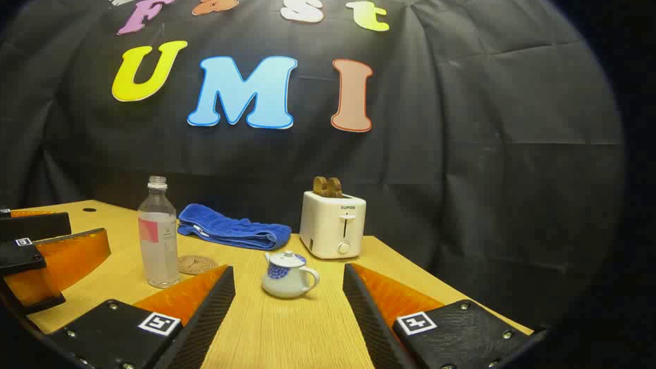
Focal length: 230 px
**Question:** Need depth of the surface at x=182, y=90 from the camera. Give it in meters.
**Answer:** ~0.589 m.

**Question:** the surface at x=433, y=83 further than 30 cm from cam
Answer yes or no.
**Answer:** Yes.

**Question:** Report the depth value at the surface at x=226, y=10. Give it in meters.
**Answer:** ~0.587 m.

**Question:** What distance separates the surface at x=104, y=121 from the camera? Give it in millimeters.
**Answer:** ~490 mm.

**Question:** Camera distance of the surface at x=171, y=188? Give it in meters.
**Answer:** ~0.625 m.

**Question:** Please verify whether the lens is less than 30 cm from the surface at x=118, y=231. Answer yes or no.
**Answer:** No.

